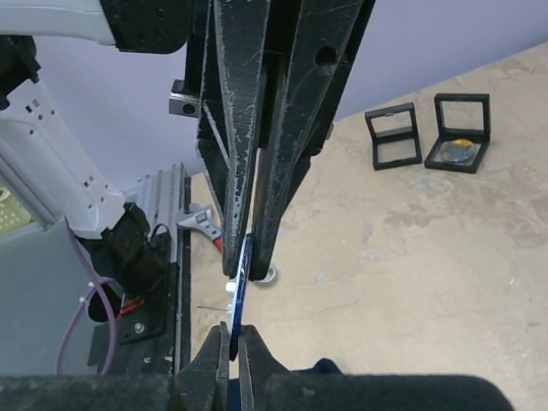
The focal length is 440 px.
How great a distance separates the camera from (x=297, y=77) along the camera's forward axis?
15.8 centimetres

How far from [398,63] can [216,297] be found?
20.34 inches

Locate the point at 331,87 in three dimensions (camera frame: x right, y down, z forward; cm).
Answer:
(2.4, -5.0, 19.1)

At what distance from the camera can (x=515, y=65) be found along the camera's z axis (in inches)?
30.02

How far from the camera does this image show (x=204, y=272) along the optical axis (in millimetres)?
647

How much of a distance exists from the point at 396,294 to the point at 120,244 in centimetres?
34.4

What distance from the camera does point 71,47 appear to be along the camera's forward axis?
70.7 cm

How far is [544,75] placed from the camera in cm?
71.9

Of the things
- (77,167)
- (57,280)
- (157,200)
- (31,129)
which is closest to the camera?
(31,129)

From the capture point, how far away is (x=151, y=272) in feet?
2.046

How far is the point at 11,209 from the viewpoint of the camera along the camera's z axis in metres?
0.911

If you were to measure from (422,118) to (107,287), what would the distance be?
1.867ft

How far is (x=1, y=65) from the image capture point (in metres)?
0.396

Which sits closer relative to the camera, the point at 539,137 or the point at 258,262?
the point at 258,262

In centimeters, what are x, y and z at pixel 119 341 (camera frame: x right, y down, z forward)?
(-21.3, 18.7, 58.8)

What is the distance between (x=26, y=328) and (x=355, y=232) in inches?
20.95

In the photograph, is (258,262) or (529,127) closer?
(258,262)

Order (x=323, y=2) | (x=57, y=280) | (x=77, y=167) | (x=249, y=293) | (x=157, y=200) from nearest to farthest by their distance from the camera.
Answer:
(x=323, y=2) < (x=77, y=167) < (x=249, y=293) < (x=57, y=280) < (x=157, y=200)

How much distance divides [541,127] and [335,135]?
30.4cm

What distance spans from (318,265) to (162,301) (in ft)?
0.743

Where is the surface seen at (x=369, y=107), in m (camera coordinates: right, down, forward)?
(0.176, -0.182, 0.843)

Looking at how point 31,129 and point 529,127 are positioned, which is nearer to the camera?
point 31,129

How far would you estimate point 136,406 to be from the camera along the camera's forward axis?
38mm
